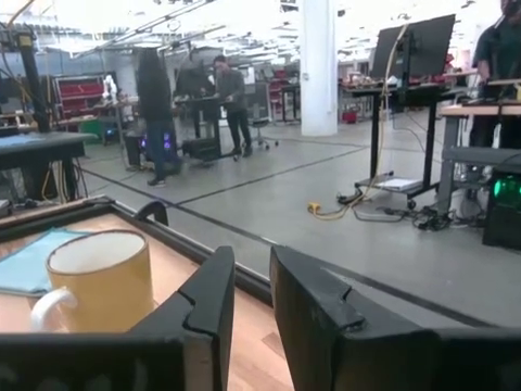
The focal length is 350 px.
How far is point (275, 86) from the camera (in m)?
5.83
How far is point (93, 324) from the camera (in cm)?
30.8
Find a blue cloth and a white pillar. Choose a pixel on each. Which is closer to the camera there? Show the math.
Blue cloth: at (14, 276), depth ≈ 53.8 cm
White pillar: at (326, 102), depth ≈ 515.1 cm
Depths: 53.8 < 515.1
Answer: blue cloth
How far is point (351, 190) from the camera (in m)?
3.46
